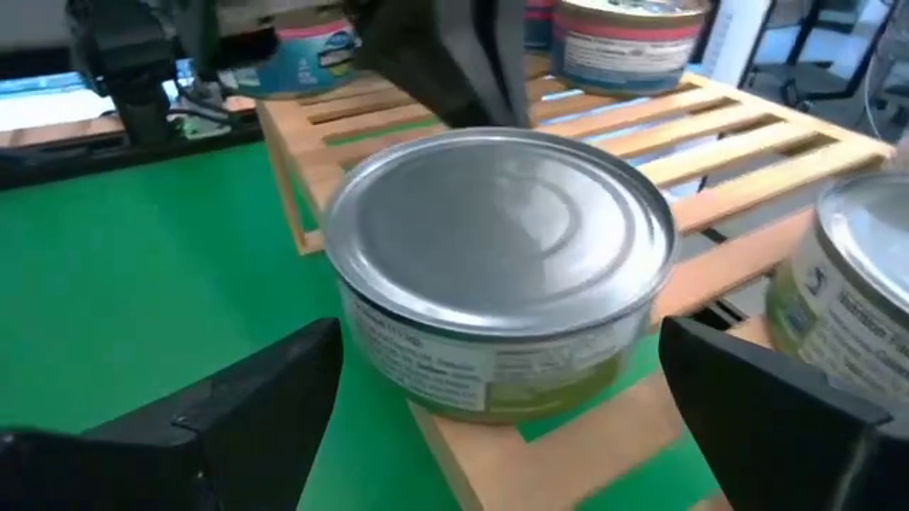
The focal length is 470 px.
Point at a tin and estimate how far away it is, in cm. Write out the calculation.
Location: (500, 232)
Opposite edges: (347, 313), (673, 226)
Apparent size = √((673 - 347)² + (313 - 226)²) = 337 px
Physical size ≈ 8.0 cm
Depth = focal length × physical size / apparent size = 470 × 8.0 / 337 = 11.2 cm
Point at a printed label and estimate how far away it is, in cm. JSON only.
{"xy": [449, 369], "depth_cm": 9.7}
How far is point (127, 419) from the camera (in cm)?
6.2
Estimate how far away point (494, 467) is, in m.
0.102
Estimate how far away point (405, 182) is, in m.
0.126
